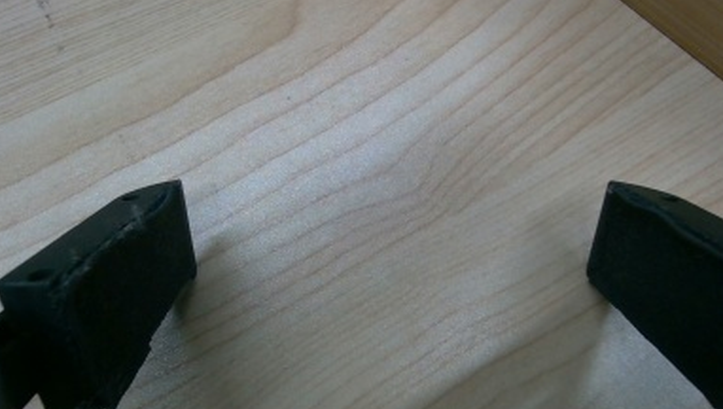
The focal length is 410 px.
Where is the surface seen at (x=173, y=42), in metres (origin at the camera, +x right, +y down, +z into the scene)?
(-0.056, -0.048, 0.122)

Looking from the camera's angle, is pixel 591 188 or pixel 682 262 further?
pixel 591 188

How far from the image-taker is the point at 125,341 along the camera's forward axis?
0.213ft

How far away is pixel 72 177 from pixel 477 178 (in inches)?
4.06

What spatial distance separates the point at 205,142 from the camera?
0.108m

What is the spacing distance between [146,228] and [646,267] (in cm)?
8.7

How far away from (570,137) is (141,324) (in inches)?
4.23

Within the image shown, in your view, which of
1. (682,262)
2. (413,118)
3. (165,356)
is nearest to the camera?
(682,262)

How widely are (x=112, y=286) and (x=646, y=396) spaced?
0.103 meters

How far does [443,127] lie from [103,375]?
0.090 metres

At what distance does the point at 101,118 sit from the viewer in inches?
4.38

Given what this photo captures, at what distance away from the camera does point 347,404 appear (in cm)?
8.4

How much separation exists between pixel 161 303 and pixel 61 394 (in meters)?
0.020

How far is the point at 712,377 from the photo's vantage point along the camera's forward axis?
0.060 m

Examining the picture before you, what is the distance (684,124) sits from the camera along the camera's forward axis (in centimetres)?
11.0

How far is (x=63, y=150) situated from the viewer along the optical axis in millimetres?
107

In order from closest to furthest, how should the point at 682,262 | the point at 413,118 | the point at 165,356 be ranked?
the point at 682,262 → the point at 165,356 → the point at 413,118

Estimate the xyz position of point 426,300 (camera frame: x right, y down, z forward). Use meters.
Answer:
(0.015, 0.022, 0.092)

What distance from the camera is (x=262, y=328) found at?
0.090 metres

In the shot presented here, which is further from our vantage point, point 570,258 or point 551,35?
point 551,35

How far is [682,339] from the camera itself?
0.065m

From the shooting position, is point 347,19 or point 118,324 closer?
point 118,324

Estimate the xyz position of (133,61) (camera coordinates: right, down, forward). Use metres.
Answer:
(-0.066, -0.041, 0.119)
